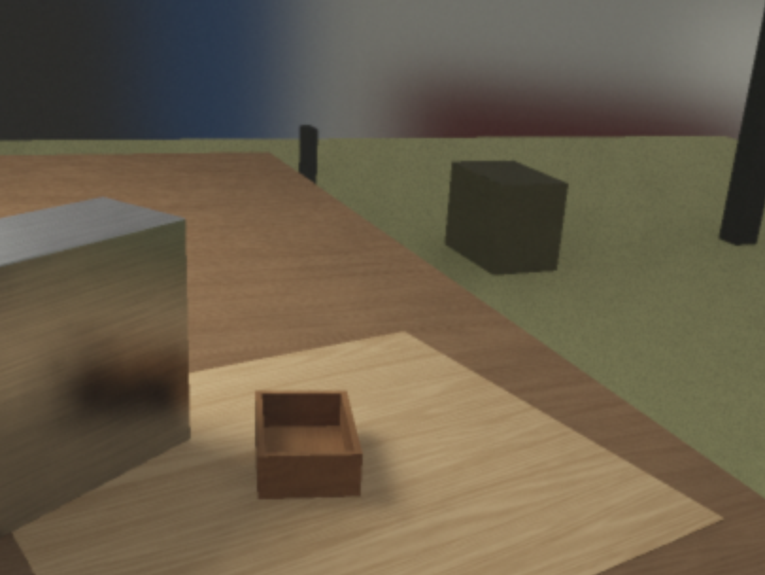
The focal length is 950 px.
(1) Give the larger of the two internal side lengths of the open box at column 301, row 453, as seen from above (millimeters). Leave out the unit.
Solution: 75
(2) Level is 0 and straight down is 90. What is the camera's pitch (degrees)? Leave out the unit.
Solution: 19
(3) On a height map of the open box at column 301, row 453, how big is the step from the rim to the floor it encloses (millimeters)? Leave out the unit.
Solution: 23
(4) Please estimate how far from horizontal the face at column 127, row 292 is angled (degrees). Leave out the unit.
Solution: 90
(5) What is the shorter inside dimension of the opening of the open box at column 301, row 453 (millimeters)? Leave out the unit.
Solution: 49
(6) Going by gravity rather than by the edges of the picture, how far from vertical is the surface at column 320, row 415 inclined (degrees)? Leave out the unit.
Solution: 1
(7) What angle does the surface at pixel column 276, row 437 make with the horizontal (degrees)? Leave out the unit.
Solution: 0
